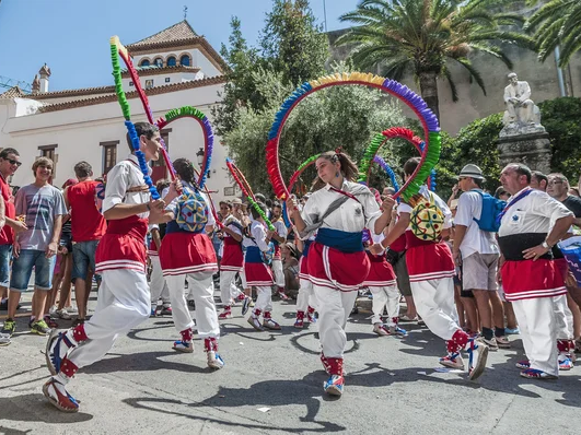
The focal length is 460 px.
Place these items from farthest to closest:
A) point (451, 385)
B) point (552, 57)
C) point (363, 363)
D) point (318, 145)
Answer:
1. point (552, 57)
2. point (318, 145)
3. point (363, 363)
4. point (451, 385)

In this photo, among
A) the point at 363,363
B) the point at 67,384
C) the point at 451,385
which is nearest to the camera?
the point at 67,384

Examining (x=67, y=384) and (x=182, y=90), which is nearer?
(x=67, y=384)

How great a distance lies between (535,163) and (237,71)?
47.4 ft

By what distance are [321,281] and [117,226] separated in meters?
1.75

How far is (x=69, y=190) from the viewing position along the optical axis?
6224 millimetres

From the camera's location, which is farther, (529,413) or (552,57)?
(552,57)

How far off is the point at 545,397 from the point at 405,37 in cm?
2061

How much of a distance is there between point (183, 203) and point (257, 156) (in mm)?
15386

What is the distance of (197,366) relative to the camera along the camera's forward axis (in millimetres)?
4405

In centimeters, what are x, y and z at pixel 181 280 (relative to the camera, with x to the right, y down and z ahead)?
(-113, 65, 471)

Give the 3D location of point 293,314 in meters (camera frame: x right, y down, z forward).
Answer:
(0.06, 1.74, 8.29)

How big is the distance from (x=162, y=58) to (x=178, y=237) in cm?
3661

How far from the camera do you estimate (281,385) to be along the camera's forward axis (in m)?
3.97

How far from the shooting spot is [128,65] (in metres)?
3.95

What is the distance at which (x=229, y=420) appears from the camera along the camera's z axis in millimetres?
3102

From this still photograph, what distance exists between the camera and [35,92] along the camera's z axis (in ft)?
125

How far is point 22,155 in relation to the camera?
3115 centimetres

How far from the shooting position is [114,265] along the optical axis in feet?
11.3

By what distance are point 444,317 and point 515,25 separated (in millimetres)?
27588

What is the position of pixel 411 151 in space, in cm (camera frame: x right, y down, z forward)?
(597, -326, 2289)

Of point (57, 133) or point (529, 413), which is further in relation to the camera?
point (57, 133)

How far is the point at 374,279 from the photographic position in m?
6.77
